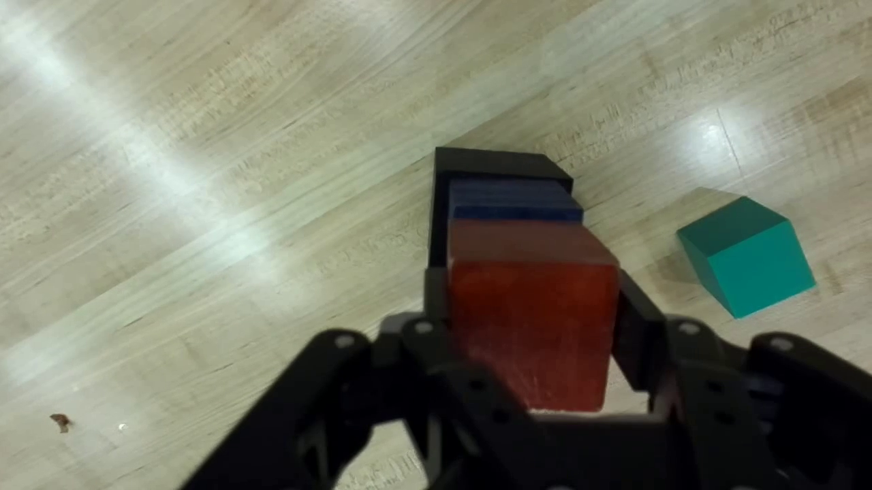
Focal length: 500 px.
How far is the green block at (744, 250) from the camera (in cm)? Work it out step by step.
Real size ≈ 6.3 cm
Edges: (723, 207), (770, 304)
Apparent size = √((770 - 723)² + (304 - 207)²) = 108 px
Depth = focal length × real size / apparent size = 500 × 6.3 / 108 = 29.2 cm
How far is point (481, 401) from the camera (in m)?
0.09
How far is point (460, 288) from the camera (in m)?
0.15
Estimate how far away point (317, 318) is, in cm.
34.3
